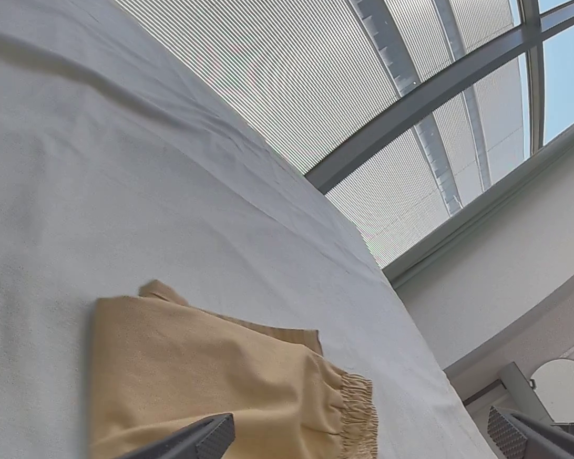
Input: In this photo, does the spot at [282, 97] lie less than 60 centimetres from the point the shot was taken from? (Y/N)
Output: N
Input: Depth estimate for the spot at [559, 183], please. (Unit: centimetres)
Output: 144.3 centimetres
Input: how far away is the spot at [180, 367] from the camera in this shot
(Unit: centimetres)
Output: 15.0 centimetres
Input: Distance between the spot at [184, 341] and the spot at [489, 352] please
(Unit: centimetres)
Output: 252.8 centimetres
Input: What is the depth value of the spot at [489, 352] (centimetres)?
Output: 172.0 centimetres
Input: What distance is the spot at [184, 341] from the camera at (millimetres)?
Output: 161 millimetres
